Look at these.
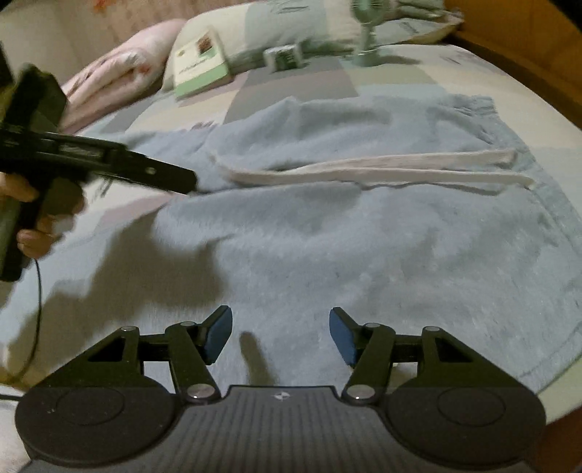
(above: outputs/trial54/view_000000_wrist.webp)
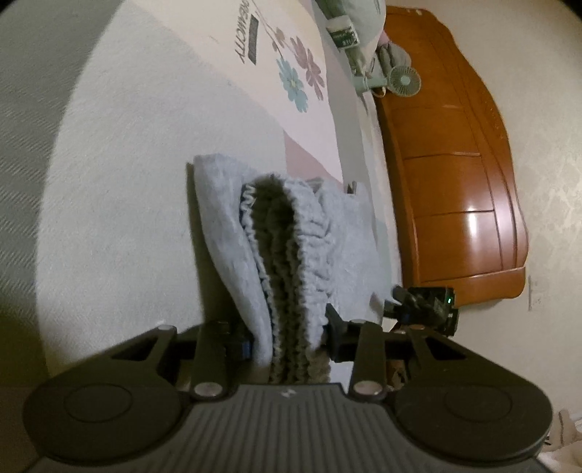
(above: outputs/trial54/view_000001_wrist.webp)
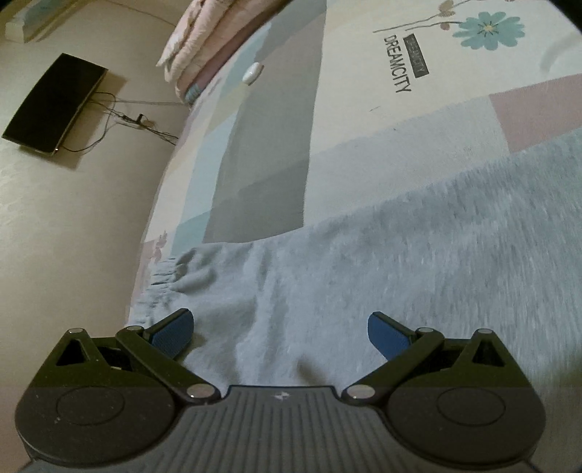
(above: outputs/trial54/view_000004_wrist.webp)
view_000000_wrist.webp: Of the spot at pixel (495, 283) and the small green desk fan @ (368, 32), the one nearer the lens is the spot at pixel (495, 283).
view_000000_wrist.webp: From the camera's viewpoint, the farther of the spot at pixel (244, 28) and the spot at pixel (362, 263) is the spot at pixel (244, 28).
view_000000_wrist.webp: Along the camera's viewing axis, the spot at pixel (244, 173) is 252 mm out.
